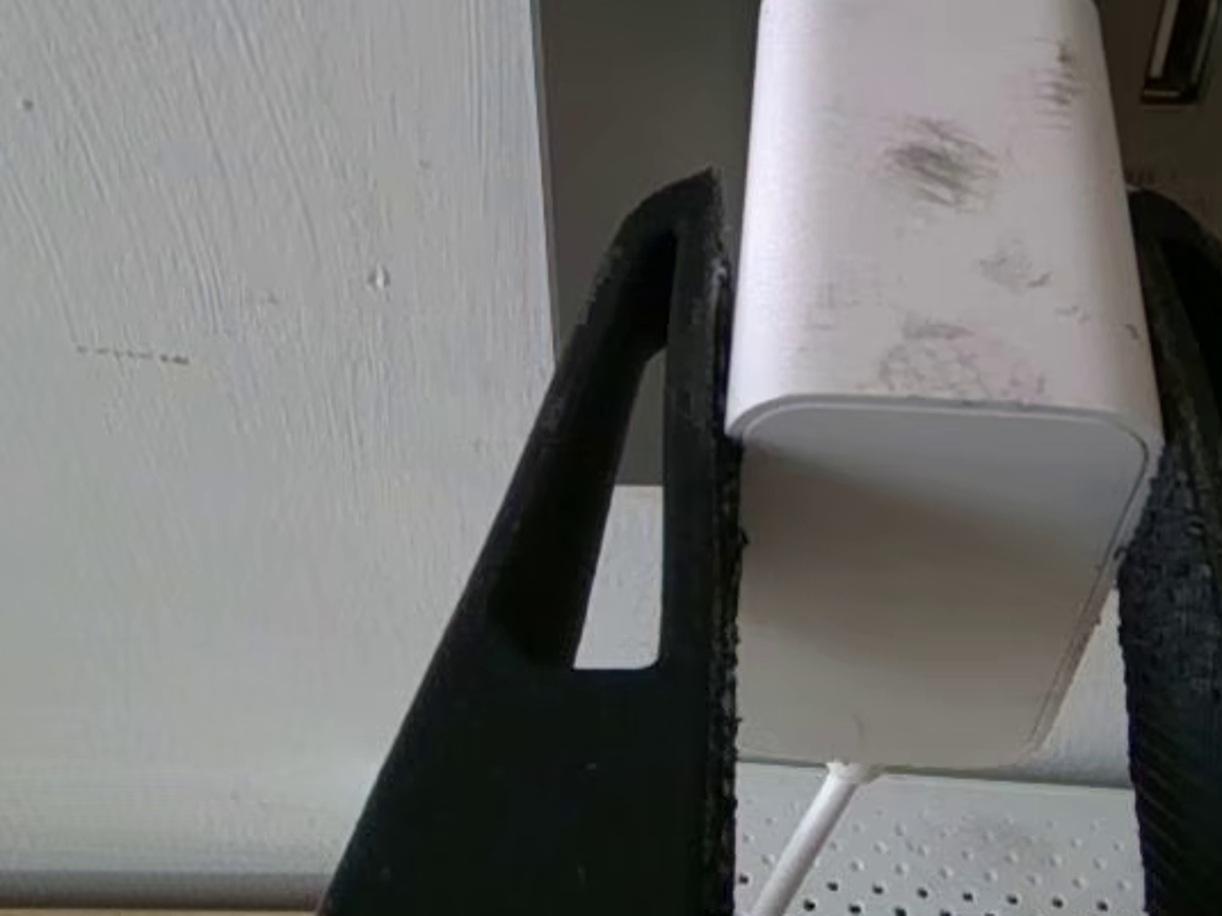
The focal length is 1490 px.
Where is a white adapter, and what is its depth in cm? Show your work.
Position in the image: (946, 426)
Opposite edges: (733, 353), (1152, 380)
Span in the image = sqrt((1152 - 733)^2 + (380 - 353)^2) = 420 px
Physical span: about 2.8 cm
Depth = focal length * physical span / span in the image = 1490 * 2.8 / 420 = 9.9 cm
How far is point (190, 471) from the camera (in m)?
0.189
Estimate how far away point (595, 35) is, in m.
0.140
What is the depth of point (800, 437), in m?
0.099
